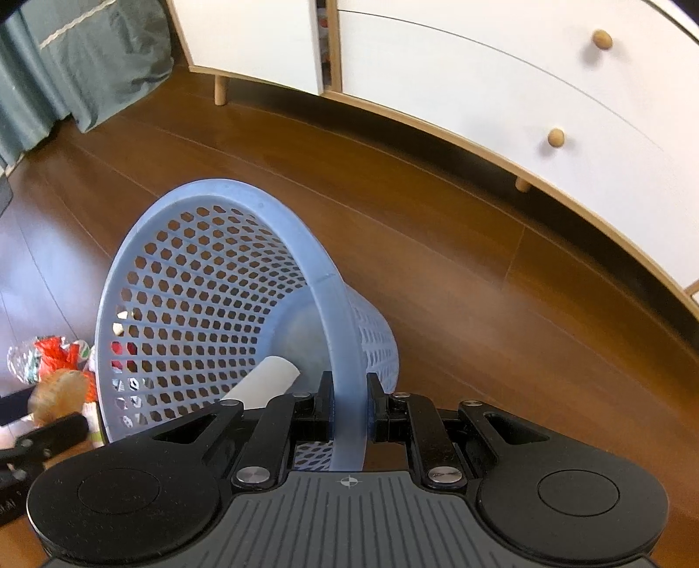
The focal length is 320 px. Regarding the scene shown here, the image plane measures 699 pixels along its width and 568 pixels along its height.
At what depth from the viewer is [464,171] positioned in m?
0.511

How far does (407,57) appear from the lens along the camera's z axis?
32.1cm

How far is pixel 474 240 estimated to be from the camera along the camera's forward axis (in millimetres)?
458

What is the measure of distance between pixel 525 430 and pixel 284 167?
552mm

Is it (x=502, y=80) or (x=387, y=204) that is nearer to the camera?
(x=502, y=80)

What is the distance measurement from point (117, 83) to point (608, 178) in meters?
1.202

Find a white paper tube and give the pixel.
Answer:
[280, 376]

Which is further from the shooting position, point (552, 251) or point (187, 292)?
point (552, 251)

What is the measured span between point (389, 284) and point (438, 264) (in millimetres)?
78

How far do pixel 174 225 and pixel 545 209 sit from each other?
57.0 centimetres

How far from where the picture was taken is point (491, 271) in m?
0.436

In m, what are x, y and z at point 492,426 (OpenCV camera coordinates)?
(0.039, 0.031, 0.074)

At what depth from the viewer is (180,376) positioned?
0.750ft

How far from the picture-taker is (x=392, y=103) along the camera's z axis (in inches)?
15.69

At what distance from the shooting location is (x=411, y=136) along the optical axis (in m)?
0.545

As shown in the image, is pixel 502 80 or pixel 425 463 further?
pixel 502 80

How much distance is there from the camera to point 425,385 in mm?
380

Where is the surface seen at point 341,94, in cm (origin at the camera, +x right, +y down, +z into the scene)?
(-0.1, -32.6, 42.2)
